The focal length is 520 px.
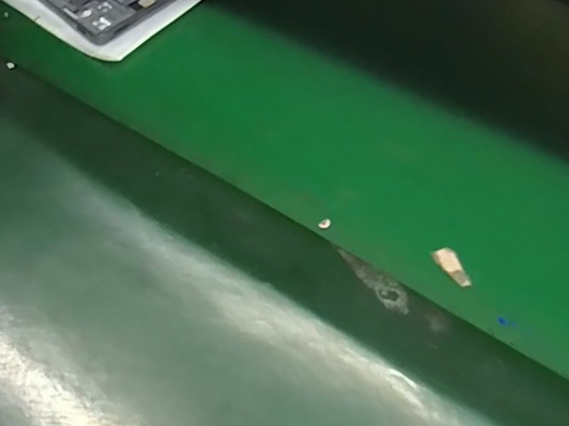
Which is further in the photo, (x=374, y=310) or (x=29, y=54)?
(x=29, y=54)

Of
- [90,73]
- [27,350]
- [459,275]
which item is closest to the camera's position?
[27,350]

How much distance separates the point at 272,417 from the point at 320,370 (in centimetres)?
3.0

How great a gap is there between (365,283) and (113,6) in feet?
0.877

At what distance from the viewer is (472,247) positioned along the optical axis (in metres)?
0.340

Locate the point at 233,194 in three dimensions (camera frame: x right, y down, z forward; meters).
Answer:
(-0.029, -0.011, 0.285)

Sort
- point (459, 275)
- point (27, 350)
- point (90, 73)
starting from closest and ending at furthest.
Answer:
point (27, 350), point (459, 275), point (90, 73)

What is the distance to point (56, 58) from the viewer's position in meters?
0.330

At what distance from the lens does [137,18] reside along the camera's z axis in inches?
14.12

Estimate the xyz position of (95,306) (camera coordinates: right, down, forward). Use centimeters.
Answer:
(-9.5, 4.7, 25.5)

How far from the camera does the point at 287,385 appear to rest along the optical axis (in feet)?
0.814

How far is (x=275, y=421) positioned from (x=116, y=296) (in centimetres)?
9.5

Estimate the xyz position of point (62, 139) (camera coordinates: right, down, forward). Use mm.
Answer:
(-134, -44, 297)

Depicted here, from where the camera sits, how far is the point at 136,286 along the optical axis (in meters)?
0.259

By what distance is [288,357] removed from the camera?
252mm

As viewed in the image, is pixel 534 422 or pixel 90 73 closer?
pixel 534 422

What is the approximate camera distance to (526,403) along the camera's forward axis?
0.839 ft

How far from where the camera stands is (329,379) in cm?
25.0

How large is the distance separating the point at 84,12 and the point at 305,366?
0.287m

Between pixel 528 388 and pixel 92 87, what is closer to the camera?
pixel 528 388

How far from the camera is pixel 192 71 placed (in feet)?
1.216

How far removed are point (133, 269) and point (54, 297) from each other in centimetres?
4.2
